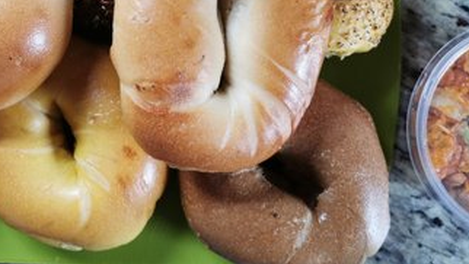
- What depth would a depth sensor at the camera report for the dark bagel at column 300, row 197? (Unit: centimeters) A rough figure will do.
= 64
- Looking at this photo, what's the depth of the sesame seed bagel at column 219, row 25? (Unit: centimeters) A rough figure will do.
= 57
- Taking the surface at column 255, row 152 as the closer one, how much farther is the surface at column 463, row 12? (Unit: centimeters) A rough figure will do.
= 11
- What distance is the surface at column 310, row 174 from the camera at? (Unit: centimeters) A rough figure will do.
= 63
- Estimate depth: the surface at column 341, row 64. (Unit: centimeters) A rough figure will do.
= 66
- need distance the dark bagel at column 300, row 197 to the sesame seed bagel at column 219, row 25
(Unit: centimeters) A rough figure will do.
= 12
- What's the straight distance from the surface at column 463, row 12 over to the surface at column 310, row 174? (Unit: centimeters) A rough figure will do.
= 13
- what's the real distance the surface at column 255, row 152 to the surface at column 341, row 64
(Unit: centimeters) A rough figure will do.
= 11
